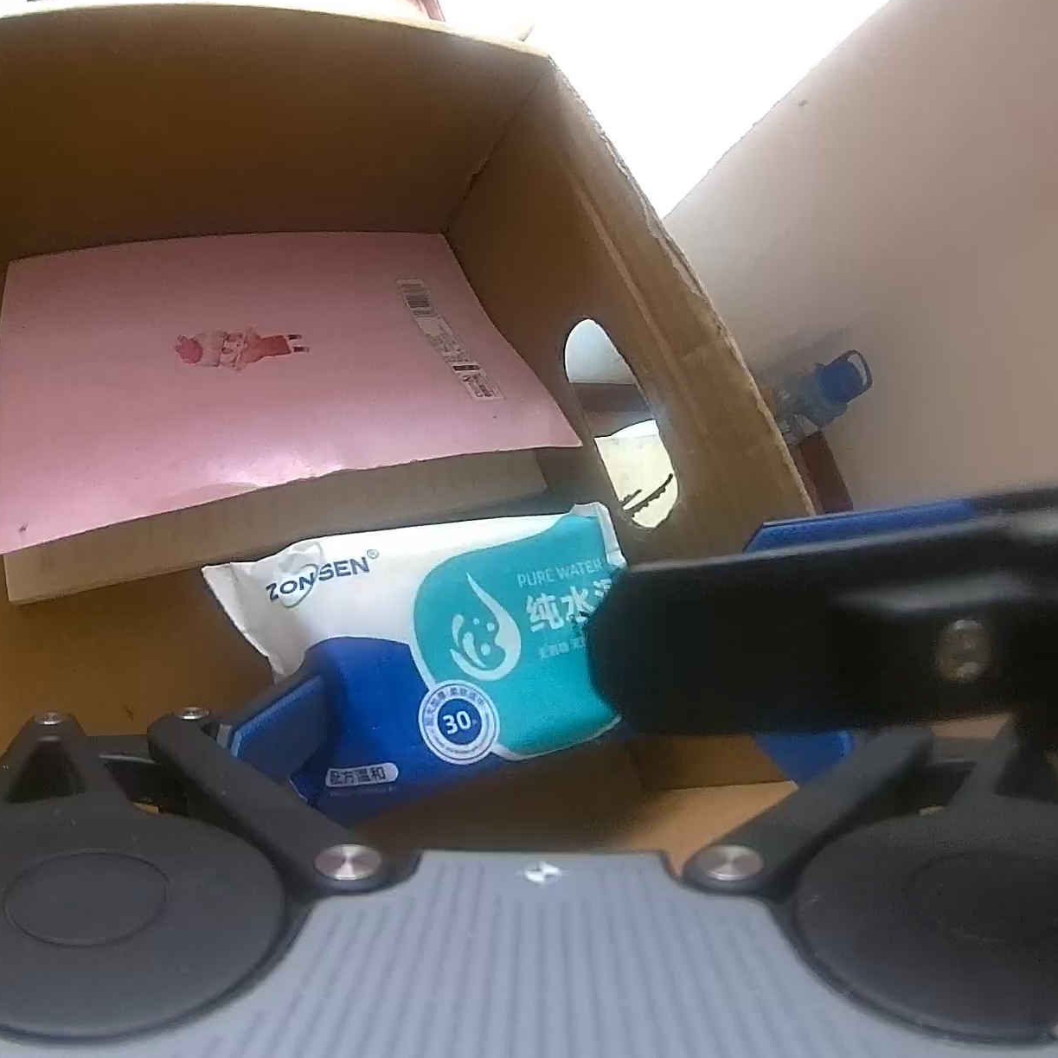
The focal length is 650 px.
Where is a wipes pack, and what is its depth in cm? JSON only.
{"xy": [436, 653], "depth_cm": 13.6}
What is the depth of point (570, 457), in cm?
24.3
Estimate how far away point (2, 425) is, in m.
0.138
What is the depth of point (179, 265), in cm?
20.4
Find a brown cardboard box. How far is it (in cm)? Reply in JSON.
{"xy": [335, 106], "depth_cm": 20.6}
